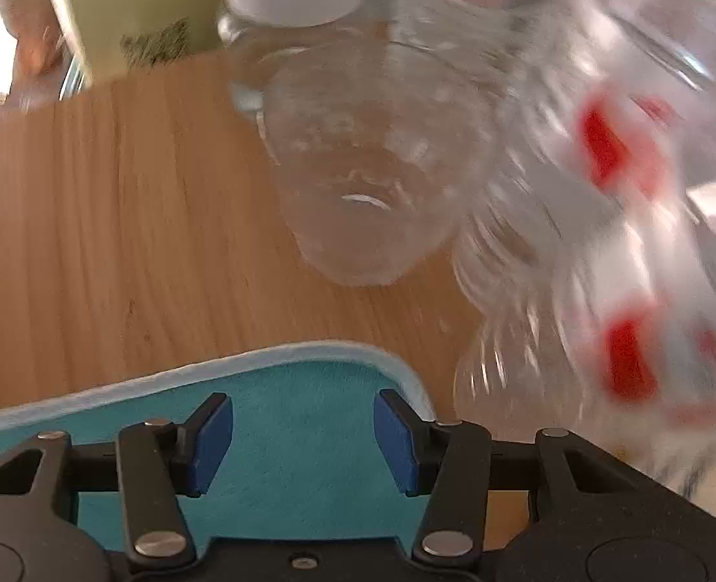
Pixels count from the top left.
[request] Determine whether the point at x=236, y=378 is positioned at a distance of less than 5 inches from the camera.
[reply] Nope.
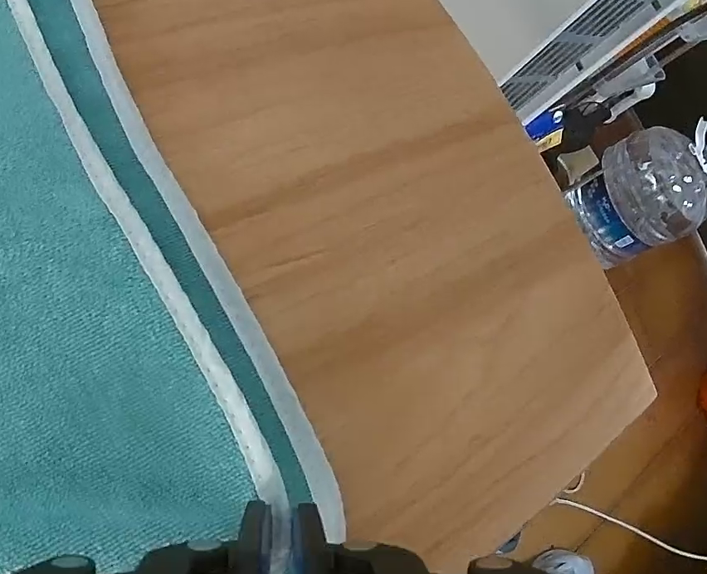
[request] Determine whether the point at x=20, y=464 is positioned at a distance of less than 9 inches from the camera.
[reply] Yep.
